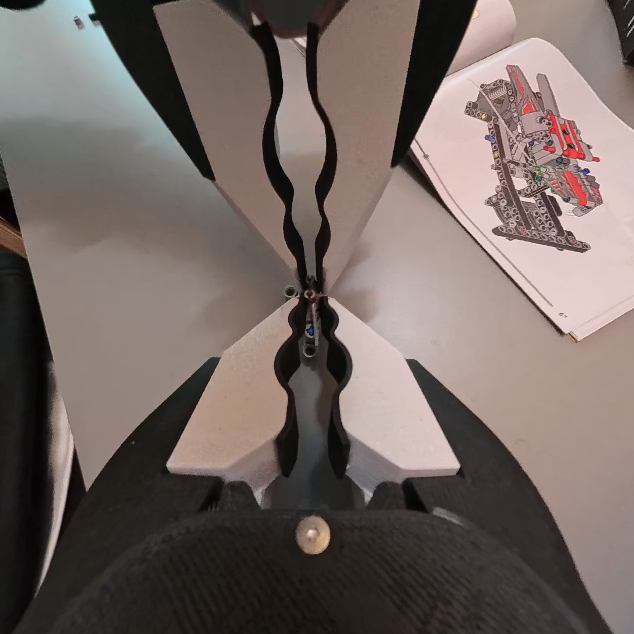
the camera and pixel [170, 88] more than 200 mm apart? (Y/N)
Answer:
N
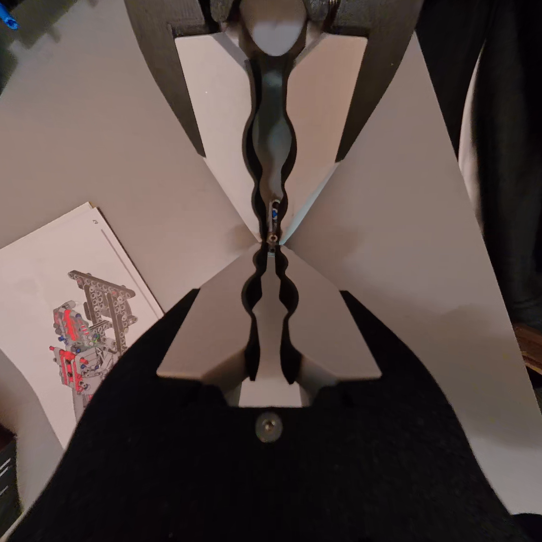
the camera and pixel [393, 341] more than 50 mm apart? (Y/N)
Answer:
Y
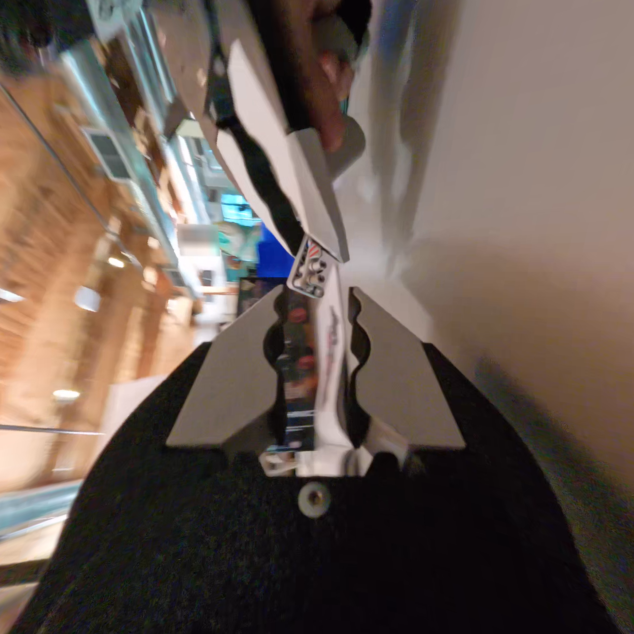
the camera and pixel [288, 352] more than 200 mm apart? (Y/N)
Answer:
Y
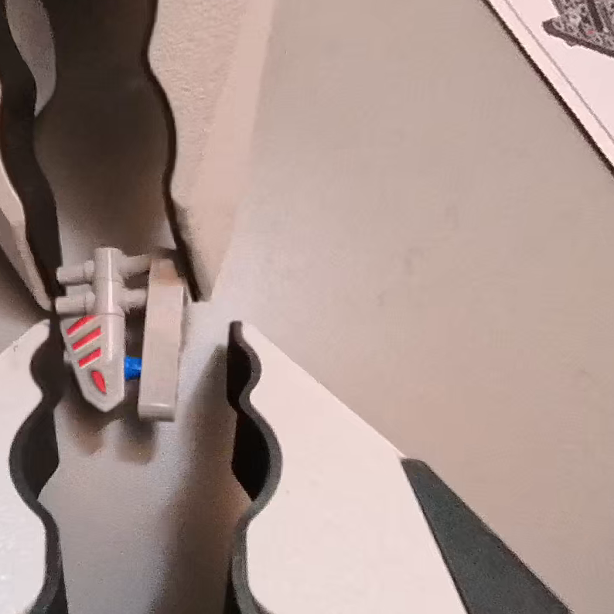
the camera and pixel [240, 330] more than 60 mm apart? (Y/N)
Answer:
Y
